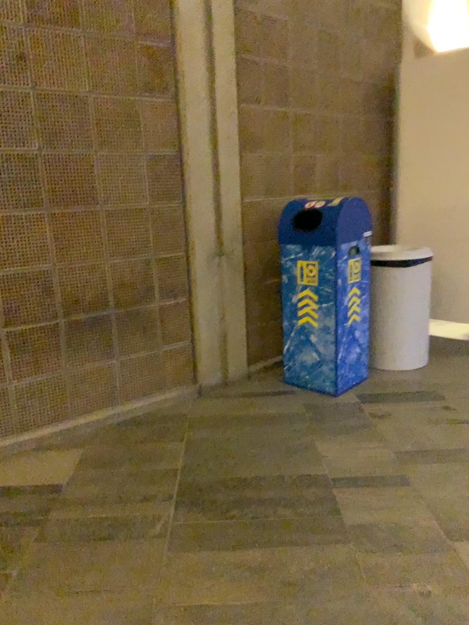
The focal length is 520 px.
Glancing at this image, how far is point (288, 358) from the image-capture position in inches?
119

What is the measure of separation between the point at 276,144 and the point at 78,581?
248 cm

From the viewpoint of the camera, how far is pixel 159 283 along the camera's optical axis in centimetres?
271

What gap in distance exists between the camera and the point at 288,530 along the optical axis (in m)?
1.74

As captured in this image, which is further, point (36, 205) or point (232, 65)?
point (232, 65)

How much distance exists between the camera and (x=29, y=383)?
241 centimetres

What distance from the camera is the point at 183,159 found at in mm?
2688

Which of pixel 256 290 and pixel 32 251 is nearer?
pixel 32 251

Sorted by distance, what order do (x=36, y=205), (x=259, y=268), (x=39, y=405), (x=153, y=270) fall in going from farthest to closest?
(x=259, y=268)
(x=153, y=270)
(x=39, y=405)
(x=36, y=205)

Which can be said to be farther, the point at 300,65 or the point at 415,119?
the point at 415,119

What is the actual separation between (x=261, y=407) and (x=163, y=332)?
654 millimetres

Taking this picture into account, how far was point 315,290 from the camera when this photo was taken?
2.80 metres

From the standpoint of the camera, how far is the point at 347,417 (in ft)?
8.44

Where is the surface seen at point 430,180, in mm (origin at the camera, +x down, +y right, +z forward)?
(-868, 1365, 3623)

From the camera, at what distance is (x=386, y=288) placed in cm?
312

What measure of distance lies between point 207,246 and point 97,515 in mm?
1486

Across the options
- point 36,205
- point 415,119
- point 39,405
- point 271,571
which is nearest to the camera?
point 271,571

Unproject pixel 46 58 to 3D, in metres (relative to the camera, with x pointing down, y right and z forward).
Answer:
(-1.06, -0.80, 2.23)

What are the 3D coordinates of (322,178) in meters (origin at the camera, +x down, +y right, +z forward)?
(-0.85, 0.59, 3.46)

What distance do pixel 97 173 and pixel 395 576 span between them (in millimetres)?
2011

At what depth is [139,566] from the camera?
62.9 inches

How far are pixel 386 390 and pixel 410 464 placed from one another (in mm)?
815

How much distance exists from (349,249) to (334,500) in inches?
53.9
